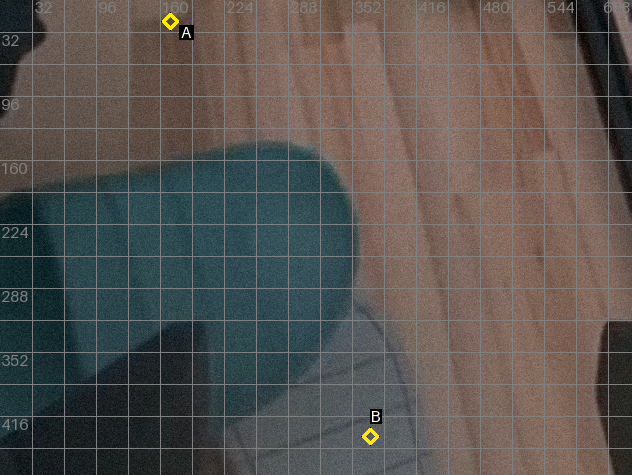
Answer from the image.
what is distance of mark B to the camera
The distance between the lens and mark B is 45.3 cm.

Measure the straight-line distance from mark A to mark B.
The segment joining mark A and mark B has a length of 29.3 cm.

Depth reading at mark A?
Along the camera's viewing axis, mark A is 58.3 cm out.

